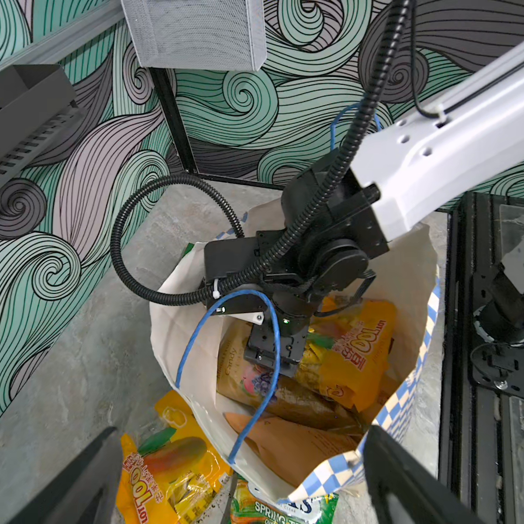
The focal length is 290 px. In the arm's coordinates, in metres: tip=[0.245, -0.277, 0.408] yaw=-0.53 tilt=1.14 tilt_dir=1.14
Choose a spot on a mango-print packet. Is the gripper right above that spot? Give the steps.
Mango-print packet: at (164, 472)
Going straight down, the gripper lands at: (287, 486)
Error right in the image ≈ -0.167 m
Error up in the image ≈ 0.025 m
Image right, in the arm's axes = (cos(yaw), sin(yaw)) = (cos(-0.53), sin(-0.53)) = (0.863, -0.506)
Image up, in the arm's axes = (-sin(yaw), cos(yaw)) = (0.506, 0.863)
Move = error right × image right + error up × image up = -0.167 × (0.863, -0.506) + 0.025 × (0.506, 0.863) = (-0.131, 0.106) m
New position = tip + move = (0.245, -0.277) + (-0.131, 0.106) = (0.114, -0.171) m
Distance to move = √((-0.131)² + 0.106²) = 0.169 m
Lined up (within 0.02 m)? 0.169 ≥ 0.02, so no
